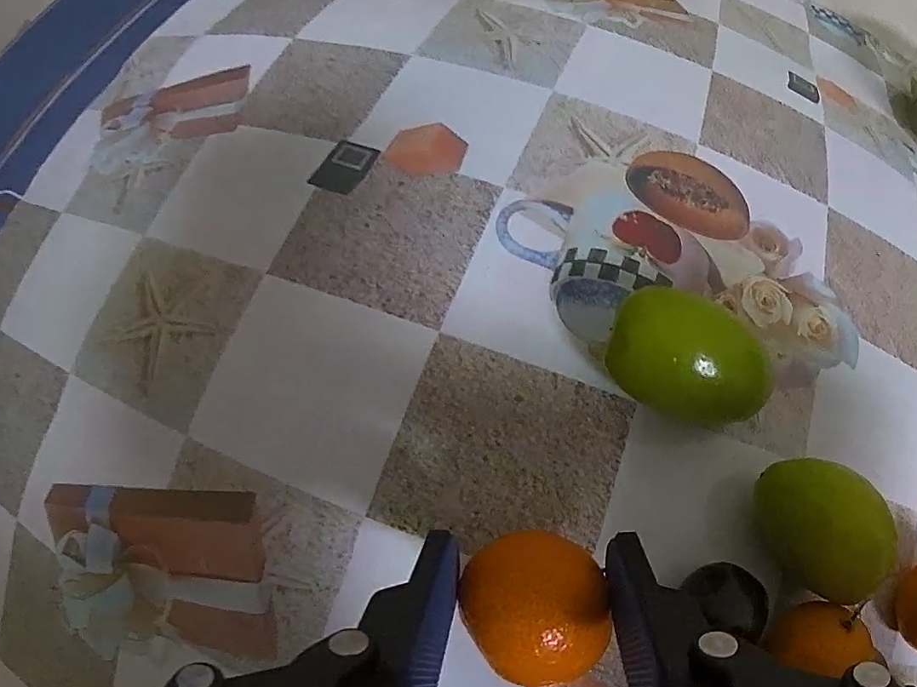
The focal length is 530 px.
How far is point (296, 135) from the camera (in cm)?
17.8
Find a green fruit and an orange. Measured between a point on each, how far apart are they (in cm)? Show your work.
Green fruit: at (679, 351), depth ~ 13.7 cm
Orange: at (533, 593), depth ~ 10.8 cm
Offset in the image plane ~ 6.8 cm
Depth offset = 13.7 - 10.8 = 2.9 cm
Total distance = sqrt(offset in the image plane**2 + depth offset**2) = sqrt(6.8**2 + 2.9**2) = 7.4 cm
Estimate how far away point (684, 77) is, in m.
0.211
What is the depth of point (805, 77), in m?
0.230
